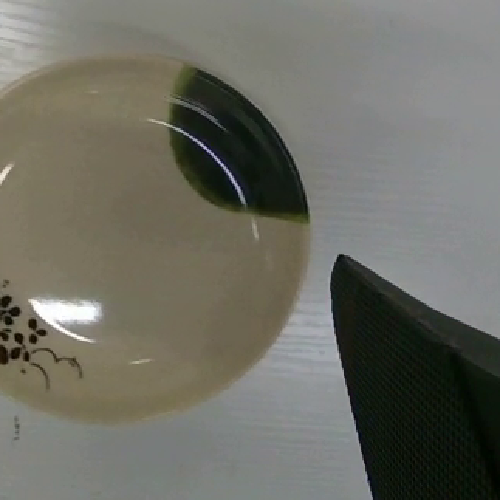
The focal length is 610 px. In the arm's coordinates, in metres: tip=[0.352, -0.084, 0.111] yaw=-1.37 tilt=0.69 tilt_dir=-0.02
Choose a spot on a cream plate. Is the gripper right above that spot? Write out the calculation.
Cream plate: pixel (126, 200)
Going straight down, the gripper lands at: (119, 190)
Offset right in the image ≈ 0.002 m
Offset up in the image ≈ -0.004 m
Image right, in the arm's axes = (cos(yaw), sin(yaw)) = (cos(-1.37), sin(-1.37)) = (0.199, -0.980)
Image up, in the arm's axes = (-sin(yaw), cos(yaw)) = (0.980, 0.199)
Move = offset right × image right + offset up × image up = 0.002 × (0.199, -0.980) + (-0.004) × (0.980, 0.199) = (-0.004, -0.003) m
New position = tip + move = (0.352, -0.084) + (-0.004, -0.003) = (0.348, -0.087) m
Distance to move = √((-0.004)² + (-0.003)²) = 0.005 m
Lined up (within 0.02 m)? 0.005 < 0.02, so yes
